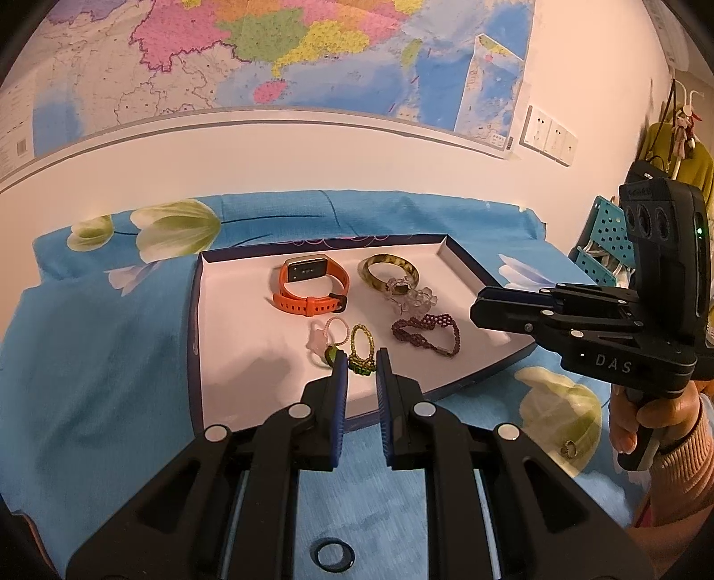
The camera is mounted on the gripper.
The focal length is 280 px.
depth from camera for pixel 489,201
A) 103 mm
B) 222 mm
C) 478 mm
C
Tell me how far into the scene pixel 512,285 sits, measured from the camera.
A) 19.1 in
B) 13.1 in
B
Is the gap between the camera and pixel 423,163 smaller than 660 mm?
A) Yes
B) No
A
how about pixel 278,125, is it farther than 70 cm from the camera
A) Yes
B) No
B
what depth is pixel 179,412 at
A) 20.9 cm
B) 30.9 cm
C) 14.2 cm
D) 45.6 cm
C
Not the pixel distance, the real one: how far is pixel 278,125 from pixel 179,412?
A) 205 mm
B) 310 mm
B
